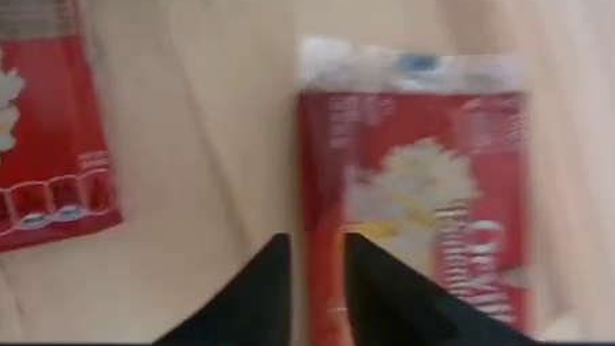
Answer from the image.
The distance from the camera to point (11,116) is 13.1 cm.
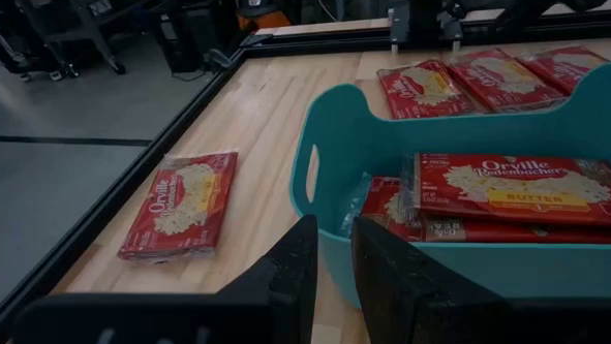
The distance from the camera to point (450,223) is 25.1 cm.
